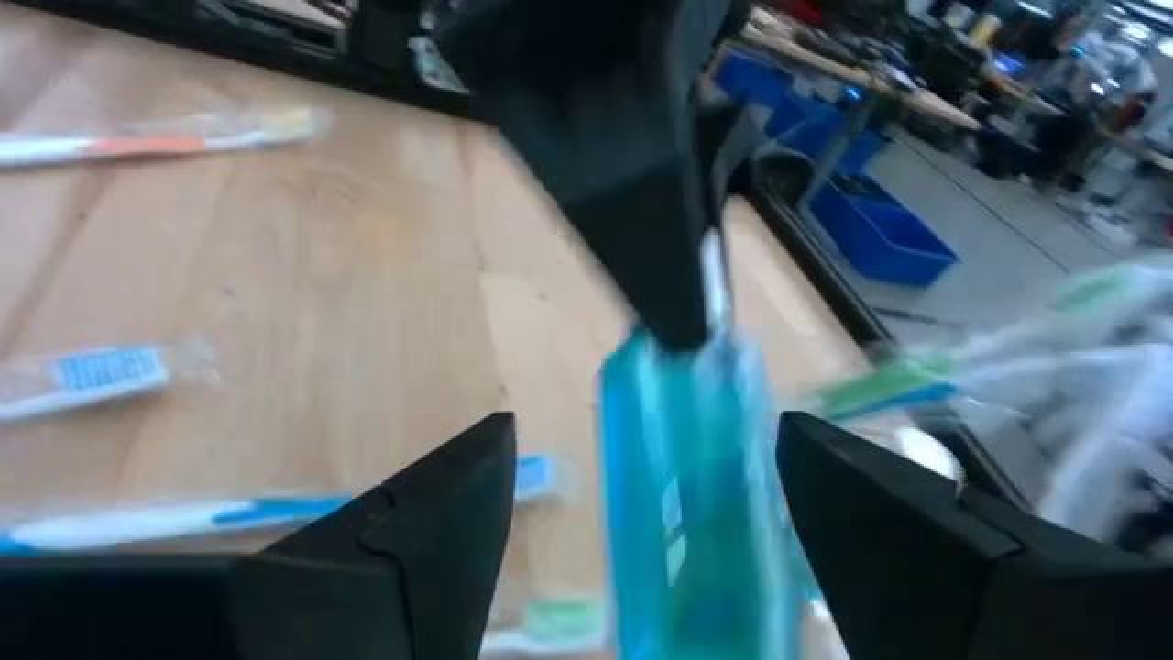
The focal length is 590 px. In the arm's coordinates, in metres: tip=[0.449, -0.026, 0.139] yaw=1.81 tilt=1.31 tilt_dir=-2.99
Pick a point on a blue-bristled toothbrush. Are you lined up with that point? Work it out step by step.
Blue-bristled toothbrush: at (70, 532)
Going straight down, the gripper lands at: (630, 463)
Gap right in the image ≈ -0.133 m
Gap up in the image ≈ 0.028 m, after correcting for the viewing angle (in raw pixels, the point is below the landing spot)
Image right, in the arm's axes = (cos(yaw), sin(yaw)) = (cos(1.81), sin(1.81)) = (-0.237, 0.972)
Image up, in the arm's axes = (-sin(yaw), cos(yaw)) = (-0.972, -0.237)
Move = gap right × image right + gap up × image up = -0.133 × (-0.237, 0.972) + 0.028 × (-0.972, -0.237) = (0.004, -0.136) m
Target = tip + move = (0.449, -0.026) + (0.004, -0.136) = (0.453, -0.162) m
Distance to move = √(0.004² + (-0.136)²) = 0.136 m
Lined up (within 0.02 m)? 0.136 ≥ 0.02, so no
